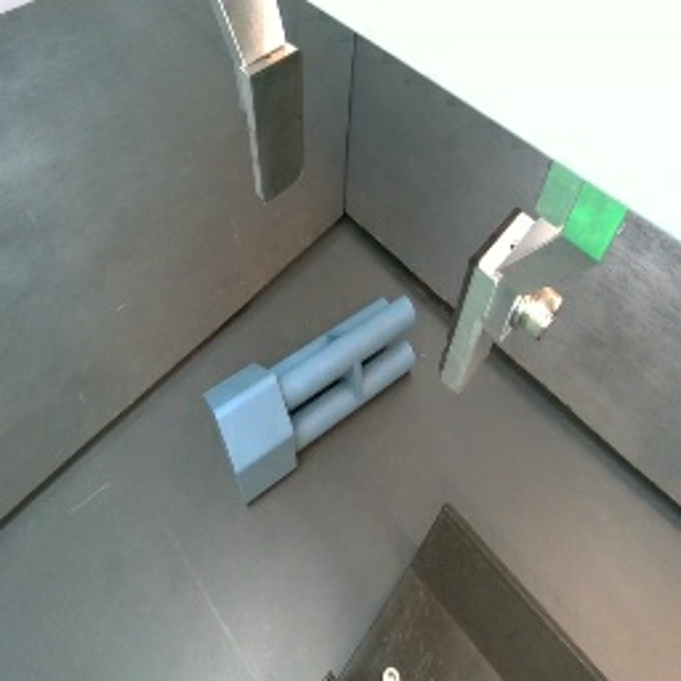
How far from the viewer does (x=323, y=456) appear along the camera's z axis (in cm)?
30.5

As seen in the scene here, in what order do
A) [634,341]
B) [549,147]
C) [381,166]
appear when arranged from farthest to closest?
[381,166]
[634,341]
[549,147]

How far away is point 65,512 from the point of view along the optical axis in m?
0.288

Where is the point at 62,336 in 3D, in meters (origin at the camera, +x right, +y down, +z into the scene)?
(-0.191, -0.004, 0.292)

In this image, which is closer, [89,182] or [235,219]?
[89,182]

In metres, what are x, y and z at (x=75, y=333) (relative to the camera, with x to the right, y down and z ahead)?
(-0.184, -0.005, 0.296)

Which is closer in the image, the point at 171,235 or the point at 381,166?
the point at 171,235

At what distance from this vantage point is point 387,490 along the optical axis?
293 millimetres

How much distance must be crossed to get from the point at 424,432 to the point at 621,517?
0.453 ft

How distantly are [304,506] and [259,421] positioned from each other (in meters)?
0.064

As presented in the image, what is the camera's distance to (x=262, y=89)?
0.475 ft

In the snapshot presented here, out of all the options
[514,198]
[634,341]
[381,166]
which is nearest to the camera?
[634,341]

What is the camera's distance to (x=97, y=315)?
0.302m

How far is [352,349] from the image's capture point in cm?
28.6

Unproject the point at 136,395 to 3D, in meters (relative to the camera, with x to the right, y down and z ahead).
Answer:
(-0.150, 0.030, 0.318)

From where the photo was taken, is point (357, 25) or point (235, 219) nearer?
point (357, 25)

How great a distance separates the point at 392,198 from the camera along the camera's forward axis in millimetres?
382

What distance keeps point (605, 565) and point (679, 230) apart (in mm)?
271

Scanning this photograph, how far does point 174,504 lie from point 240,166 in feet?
0.684

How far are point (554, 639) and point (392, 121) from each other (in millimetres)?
323

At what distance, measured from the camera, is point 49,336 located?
0.288m

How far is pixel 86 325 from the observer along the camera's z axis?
0.299 meters

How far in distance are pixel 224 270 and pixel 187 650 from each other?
0.690 ft
